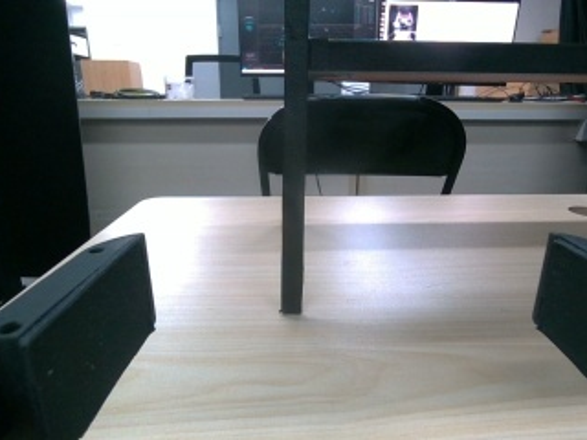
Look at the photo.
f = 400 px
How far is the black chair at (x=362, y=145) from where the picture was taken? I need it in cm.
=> 77.5
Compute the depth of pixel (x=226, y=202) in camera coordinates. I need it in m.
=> 0.594
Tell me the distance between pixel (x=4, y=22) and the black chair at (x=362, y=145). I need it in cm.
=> 102.9
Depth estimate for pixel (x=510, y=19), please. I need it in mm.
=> 1652
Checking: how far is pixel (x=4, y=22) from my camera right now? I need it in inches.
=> 42.5
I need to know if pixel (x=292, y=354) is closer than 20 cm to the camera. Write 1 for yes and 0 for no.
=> 0
